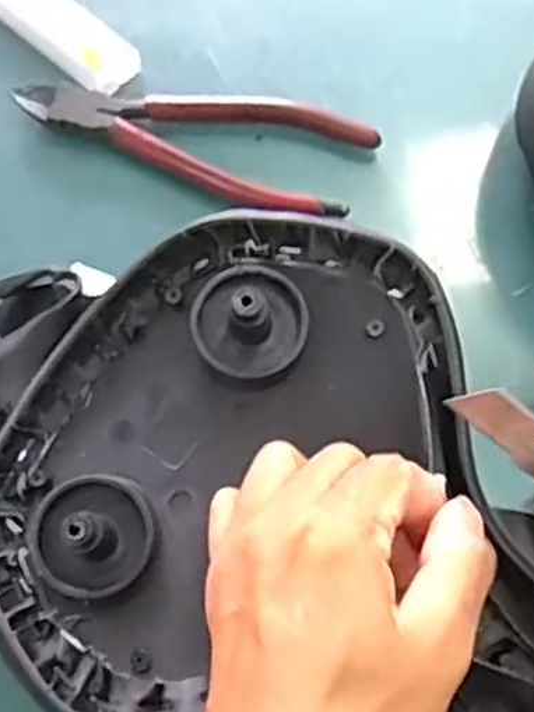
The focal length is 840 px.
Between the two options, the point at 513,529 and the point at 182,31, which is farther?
the point at 182,31

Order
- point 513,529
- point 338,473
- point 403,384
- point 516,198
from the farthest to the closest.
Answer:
point 516,198 > point 513,529 > point 403,384 > point 338,473

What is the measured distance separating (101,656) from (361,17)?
12.27 inches

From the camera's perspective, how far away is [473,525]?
0.242 metres

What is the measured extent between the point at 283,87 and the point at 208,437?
18.5cm

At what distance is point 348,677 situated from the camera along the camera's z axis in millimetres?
194

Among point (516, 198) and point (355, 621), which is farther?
point (516, 198)

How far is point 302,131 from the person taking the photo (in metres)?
0.388

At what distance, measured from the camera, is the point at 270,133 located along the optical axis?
38.9cm

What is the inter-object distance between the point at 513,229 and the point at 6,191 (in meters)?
0.222

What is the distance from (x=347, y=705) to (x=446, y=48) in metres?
0.316

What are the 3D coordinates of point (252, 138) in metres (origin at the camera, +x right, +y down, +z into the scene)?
(-0.006, -0.097, 0.389)

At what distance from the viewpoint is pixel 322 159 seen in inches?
15.26

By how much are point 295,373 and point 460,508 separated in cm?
7.8

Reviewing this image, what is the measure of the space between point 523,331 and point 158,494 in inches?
6.73

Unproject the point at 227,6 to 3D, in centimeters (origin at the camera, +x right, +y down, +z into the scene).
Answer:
(-1.9, -16.5, 41.7)

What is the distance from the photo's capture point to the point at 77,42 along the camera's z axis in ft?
1.299

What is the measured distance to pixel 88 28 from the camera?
39.7 cm

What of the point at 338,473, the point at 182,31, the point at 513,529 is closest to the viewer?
the point at 338,473

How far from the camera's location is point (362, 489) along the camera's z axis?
9.08 inches

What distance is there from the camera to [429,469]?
259 mm

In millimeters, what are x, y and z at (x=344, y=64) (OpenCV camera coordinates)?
(36, -133, 402)

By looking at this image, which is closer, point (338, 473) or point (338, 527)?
point (338, 527)
